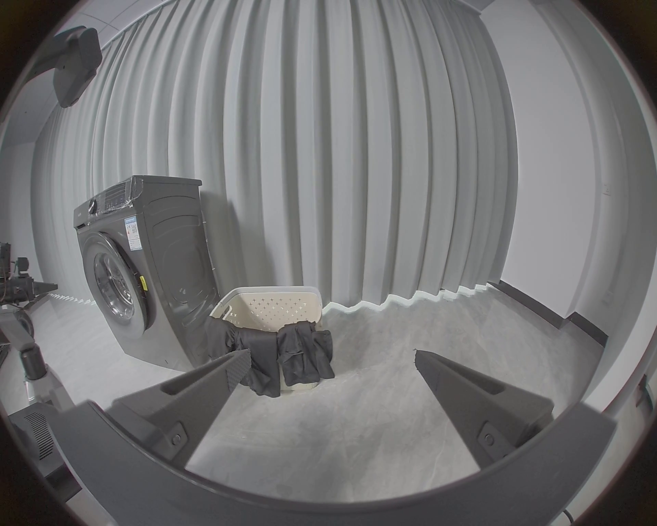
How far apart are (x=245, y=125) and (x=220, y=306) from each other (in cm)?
91.3

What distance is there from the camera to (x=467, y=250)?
109.5cm

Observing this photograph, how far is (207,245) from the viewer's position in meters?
0.811

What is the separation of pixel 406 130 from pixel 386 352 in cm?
123.8

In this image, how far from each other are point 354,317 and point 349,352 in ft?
0.943

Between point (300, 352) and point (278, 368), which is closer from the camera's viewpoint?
point (300, 352)

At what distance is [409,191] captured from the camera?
0.981 metres

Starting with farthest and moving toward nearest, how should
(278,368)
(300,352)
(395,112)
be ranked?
1. (395,112)
2. (278,368)
3. (300,352)

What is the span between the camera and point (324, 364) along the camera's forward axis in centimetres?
49.1

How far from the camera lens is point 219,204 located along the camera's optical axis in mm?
895

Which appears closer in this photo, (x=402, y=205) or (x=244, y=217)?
(x=244, y=217)

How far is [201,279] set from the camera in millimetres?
741

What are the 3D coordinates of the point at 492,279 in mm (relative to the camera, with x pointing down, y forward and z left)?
(157, 1270, -1506)

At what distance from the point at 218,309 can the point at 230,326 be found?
0.482 feet

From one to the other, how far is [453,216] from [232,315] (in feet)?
4.435

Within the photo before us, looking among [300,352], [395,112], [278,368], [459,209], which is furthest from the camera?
[459,209]

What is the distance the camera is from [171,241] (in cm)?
54.7

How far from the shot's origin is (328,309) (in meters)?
1.163

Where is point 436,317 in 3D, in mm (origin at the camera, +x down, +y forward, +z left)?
(353, 1010, -690)

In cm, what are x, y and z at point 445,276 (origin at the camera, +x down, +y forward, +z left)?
(10.5, 119.6, -87.4)

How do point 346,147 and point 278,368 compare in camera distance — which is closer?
point 278,368

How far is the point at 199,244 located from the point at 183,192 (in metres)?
0.250

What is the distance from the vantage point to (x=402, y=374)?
66.0 centimetres
